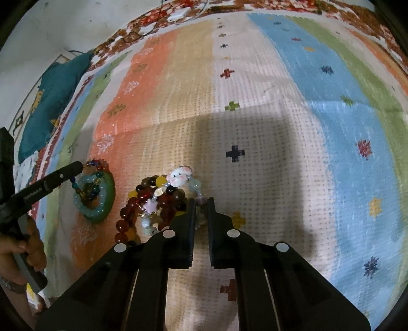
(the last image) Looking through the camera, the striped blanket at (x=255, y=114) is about 0.140 m away.
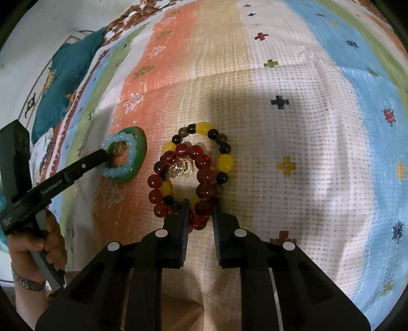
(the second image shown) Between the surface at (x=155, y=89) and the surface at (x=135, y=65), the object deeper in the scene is the surface at (x=135, y=65).
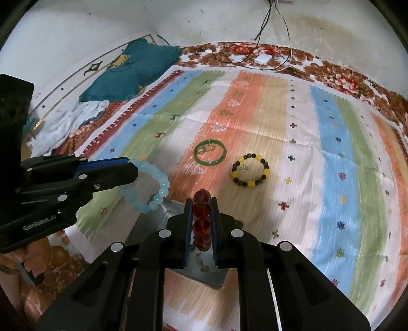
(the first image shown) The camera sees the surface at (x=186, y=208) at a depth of 0.128 m.
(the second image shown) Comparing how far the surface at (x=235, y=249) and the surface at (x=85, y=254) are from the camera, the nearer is the surface at (x=235, y=249).
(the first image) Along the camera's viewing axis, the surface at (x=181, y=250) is 0.066 m out.
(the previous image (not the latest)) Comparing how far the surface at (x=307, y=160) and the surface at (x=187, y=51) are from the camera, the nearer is the surface at (x=307, y=160).
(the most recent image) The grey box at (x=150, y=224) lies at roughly 0.226 m from the camera.
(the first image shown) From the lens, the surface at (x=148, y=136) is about 0.178 m away.
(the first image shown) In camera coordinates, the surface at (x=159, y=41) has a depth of 0.320 m.
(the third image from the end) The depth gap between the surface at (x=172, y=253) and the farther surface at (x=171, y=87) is 0.142 m.
